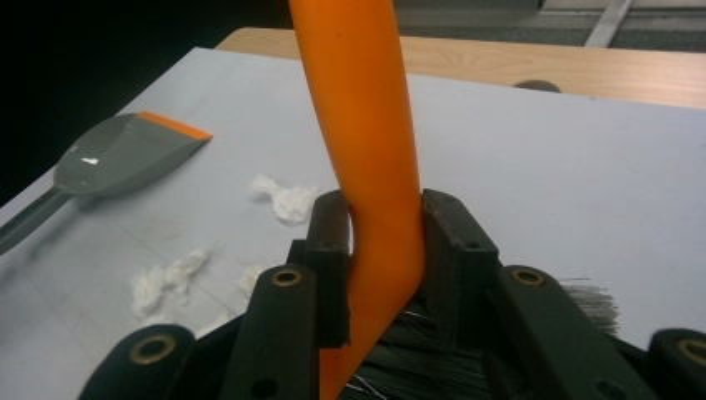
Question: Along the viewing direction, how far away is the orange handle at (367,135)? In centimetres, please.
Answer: The orange handle at (367,135) lies at roughly 8.6 centimetres from the camera.

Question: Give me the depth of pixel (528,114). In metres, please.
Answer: The estimated depth of pixel (528,114) from the camera is 0.308 metres.

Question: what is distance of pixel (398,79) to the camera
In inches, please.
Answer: Measured from the camera, pixel (398,79) is 3.4 inches away.

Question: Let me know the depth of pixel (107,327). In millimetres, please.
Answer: The distance from the camera to pixel (107,327) is 308 millimetres.

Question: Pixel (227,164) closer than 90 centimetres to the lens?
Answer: yes

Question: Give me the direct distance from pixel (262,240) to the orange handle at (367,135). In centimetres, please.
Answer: In the real scene, pixel (262,240) and the orange handle at (367,135) are separated by 24.8 centimetres, point to point.

